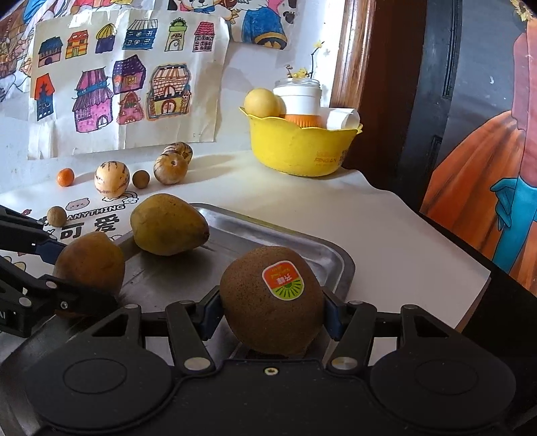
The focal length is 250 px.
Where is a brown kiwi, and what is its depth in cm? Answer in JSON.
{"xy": [271, 302], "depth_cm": 10.4}
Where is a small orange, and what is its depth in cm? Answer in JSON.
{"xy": [64, 176], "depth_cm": 29.5}
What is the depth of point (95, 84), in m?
0.283
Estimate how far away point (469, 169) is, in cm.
43.4
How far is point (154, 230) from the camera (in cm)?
18.8
